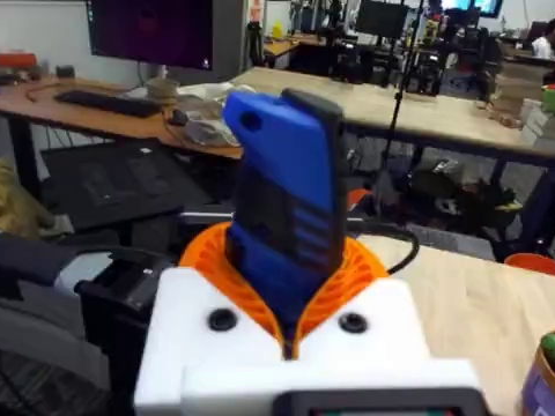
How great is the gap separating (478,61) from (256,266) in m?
5.698

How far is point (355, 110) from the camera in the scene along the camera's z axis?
201.8 cm

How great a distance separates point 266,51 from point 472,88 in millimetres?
2659

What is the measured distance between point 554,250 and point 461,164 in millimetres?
693

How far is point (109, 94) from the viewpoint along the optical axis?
181.1 cm

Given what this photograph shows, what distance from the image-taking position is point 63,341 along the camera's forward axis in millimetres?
375

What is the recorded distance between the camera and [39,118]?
4.866 ft

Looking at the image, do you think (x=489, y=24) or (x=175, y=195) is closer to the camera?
(x=175, y=195)

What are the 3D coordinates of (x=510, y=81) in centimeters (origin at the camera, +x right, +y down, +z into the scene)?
(118.4, -64.5, 213.8)

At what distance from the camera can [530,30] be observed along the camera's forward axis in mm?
4963

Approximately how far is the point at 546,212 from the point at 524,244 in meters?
0.196

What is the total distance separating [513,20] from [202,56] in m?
5.111

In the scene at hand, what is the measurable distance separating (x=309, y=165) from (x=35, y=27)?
88.59 inches

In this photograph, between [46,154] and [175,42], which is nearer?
[46,154]

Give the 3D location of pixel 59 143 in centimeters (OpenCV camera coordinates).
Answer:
(-117.8, -34.8, 228.2)

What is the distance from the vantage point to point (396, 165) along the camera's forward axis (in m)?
2.880

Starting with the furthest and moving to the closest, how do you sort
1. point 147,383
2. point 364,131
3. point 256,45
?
1. point 256,45
2. point 364,131
3. point 147,383

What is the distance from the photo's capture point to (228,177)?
1309 millimetres

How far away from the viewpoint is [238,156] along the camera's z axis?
1.286 metres

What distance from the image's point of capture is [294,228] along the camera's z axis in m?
0.152

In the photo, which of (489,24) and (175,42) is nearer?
(175,42)

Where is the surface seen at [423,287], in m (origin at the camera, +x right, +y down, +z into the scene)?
(0.262, 0.142, 0.761)

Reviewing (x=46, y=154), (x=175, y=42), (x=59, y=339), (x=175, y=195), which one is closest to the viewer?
(x=59, y=339)
